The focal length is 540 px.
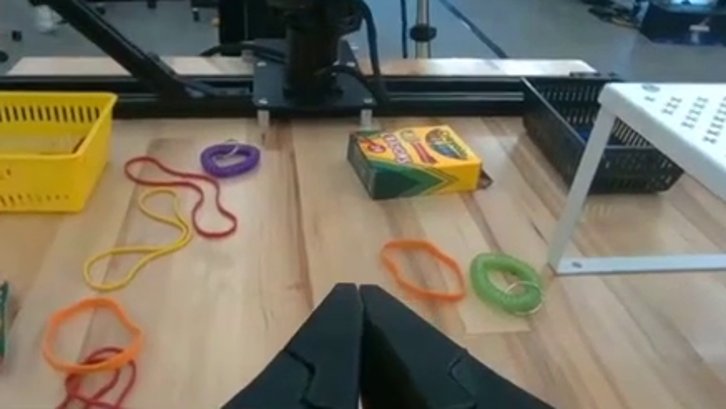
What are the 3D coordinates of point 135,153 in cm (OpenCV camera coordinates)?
(-21.1, -4.7, 48.2)

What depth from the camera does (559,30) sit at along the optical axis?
3703 millimetres

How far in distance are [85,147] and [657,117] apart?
36.7cm

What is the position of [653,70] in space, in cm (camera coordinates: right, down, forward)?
(163.1, -75.4, 319.4)

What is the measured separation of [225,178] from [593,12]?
425.9 cm

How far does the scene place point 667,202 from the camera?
491mm

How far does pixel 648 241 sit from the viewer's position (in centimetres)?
43.9

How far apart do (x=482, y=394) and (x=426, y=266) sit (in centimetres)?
32.5

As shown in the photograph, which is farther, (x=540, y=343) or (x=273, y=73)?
(x=273, y=73)

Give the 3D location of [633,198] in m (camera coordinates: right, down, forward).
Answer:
(0.235, -0.005, 0.492)

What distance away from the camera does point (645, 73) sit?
10.289 feet

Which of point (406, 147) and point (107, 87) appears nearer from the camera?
point (406, 147)

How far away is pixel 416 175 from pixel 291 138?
0.144 meters

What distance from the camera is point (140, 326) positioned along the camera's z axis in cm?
31.6

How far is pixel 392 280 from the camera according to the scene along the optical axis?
37.3cm

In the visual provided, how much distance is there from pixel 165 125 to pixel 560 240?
383mm

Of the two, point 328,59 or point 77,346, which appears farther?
point 328,59

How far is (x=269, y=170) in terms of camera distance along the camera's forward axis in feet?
1.564

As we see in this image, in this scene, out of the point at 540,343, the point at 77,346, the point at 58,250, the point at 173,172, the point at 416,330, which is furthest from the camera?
the point at 173,172

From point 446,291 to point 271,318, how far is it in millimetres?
119

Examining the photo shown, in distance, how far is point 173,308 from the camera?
13.04 inches

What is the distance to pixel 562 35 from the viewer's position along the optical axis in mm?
3604

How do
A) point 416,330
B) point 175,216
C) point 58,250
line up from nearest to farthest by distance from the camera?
point 416,330 → point 58,250 → point 175,216
